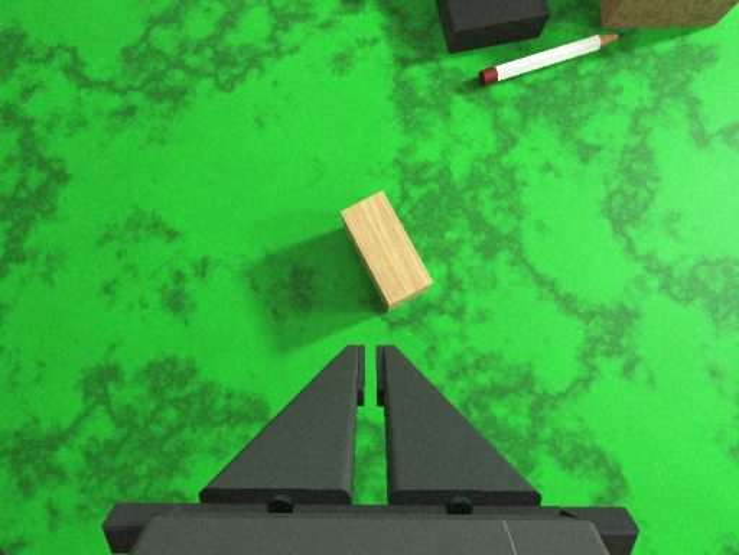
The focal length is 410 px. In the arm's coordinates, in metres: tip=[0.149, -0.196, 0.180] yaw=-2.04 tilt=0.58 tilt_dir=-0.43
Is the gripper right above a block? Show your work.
Block: at (386, 250)
Where the gripper would land: (375, 350)
Gap right in the image ≈ 0.006 m
Gap up in the image ≈ 0.055 m
Image right, in the arm's axes = (cos(yaw), sin(yaw)) = (cos(-2.04), sin(-2.04)) = (-0.452, -0.892)
Image up, in the arm's axes = (-sin(yaw), cos(yaw)) = (0.892, -0.452)
Move = gap right × image right + gap up × image up = 0.006 × (-0.452, -0.892) + 0.055 × (0.892, -0.452) = (0.046, -0.030) m
Target = tip + move = (0.149, -0.196) + (0.046, -0.030) = (0.195, -0.226) m
Distance to move = √(0.046² + (-0.030)²) = 0.055 m
Lined up (within 0.02 m)? 0.055 ≥ 0.02, so no
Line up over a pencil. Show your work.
Pencil: at (544, 58)
Where the gripper would land: (375, 350)
Gap right in the image ≈ 0.113 m
Gap up in the image ≈ 0.194 m
Image right, in the arm's axes = (cos(yaw), sin(yaw)) = (cos(-2.04), sin(-2.04)) = (-0.452, -0.892)
Image up, in the arm's axes = (-sin(yaw), cos(yaw)) = (0.892, -0.452)
Move = gap right × image right + gap up × image up = 0.113 × (-0.452, -0.892) + 0.194 × (0.892, -0.452) = (0.122, -0.188) m
Target = tip + move = (0.149, -0.196) + (0.122, -0.188) = (0.271, -0.384) m
Distance to move = √(0.122² + (-0.188)²) = 0.224 m
Lined up before the move (within 0.02 m)? 0.224 ≥ 0.02, so no
